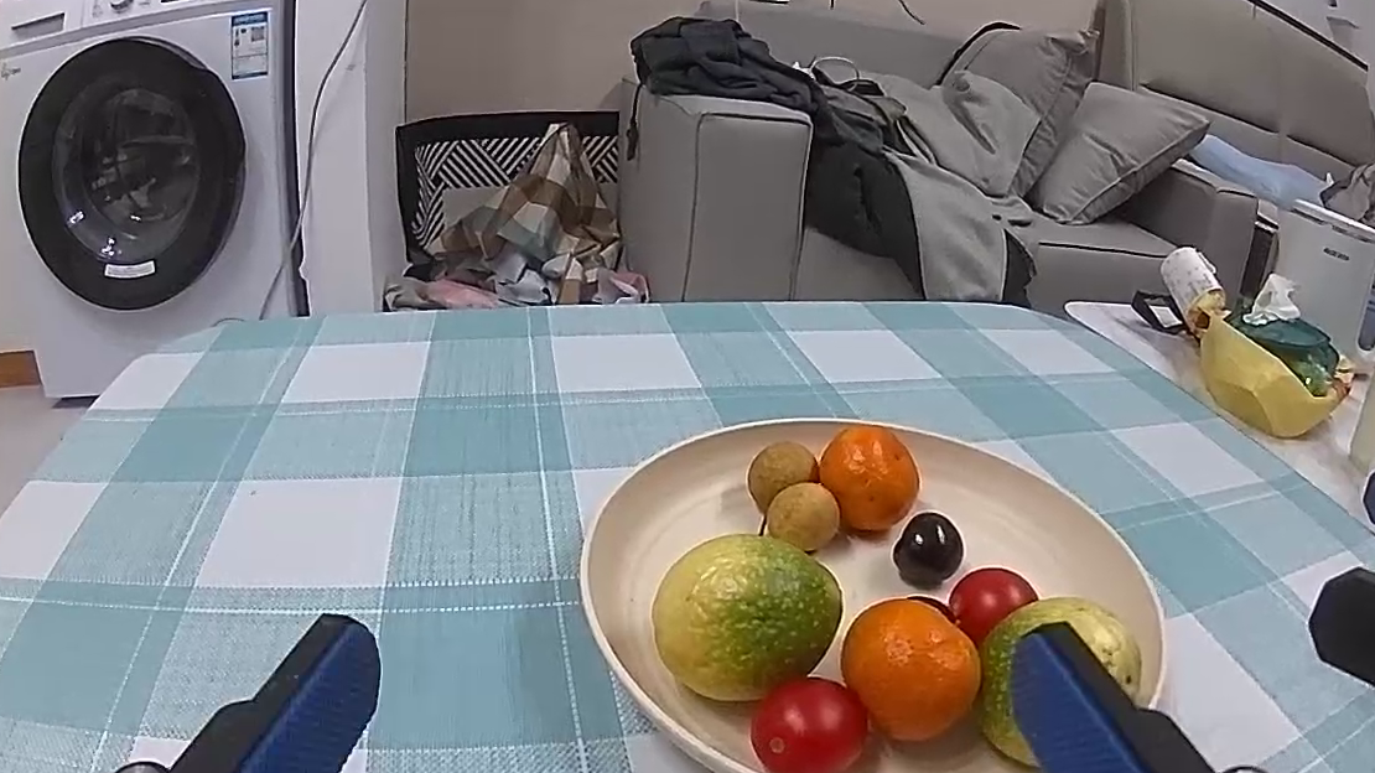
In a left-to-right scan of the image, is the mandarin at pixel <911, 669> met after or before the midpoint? after
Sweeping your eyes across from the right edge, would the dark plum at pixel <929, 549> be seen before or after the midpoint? before
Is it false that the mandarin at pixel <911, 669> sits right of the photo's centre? no
